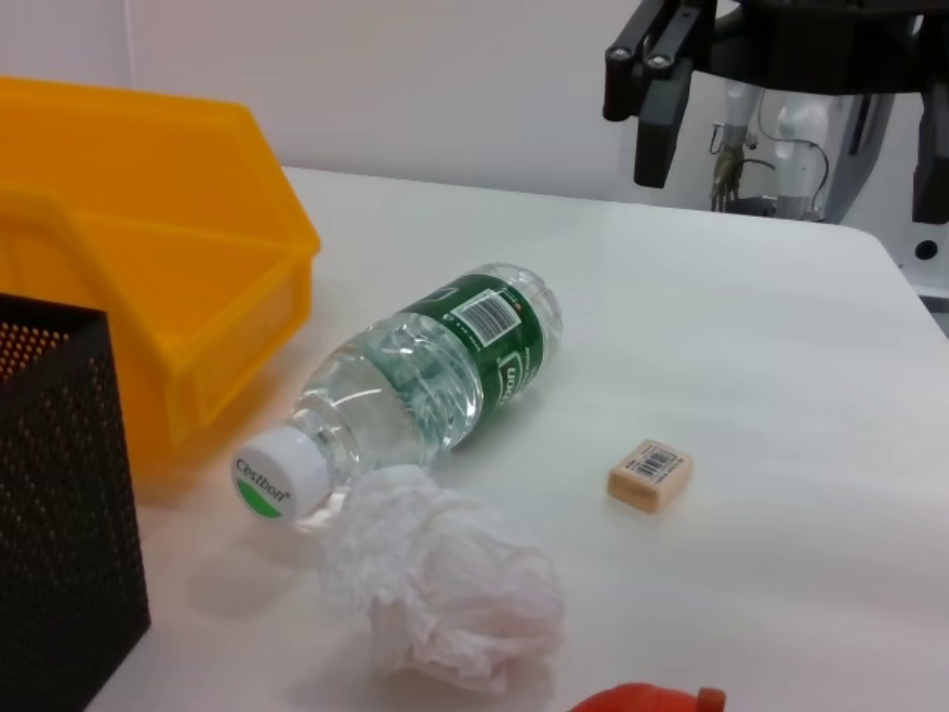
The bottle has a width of 0.055 m.
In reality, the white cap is 0.031 m wide.
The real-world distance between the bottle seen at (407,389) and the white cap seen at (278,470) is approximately 0.062 m.
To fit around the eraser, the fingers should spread 0.027 m.
